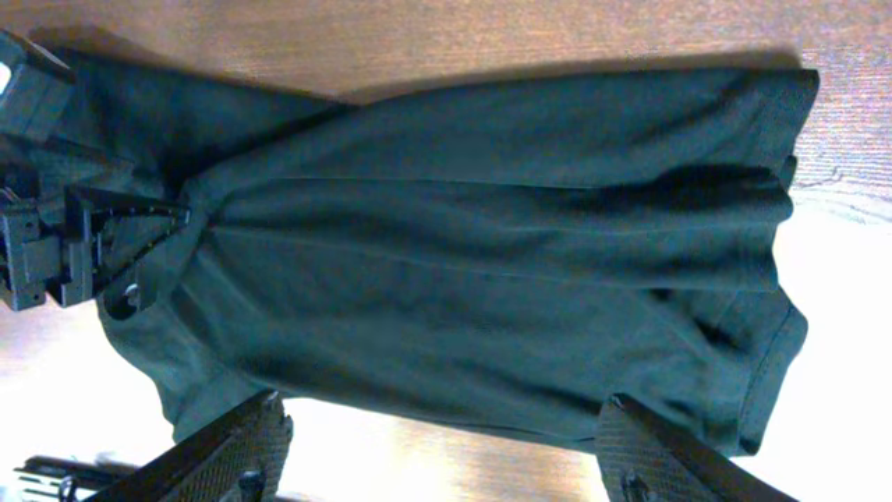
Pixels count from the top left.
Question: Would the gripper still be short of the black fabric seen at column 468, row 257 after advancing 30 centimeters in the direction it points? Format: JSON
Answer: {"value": false}

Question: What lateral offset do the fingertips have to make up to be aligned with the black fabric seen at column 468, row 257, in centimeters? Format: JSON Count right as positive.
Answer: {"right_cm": 1.8}

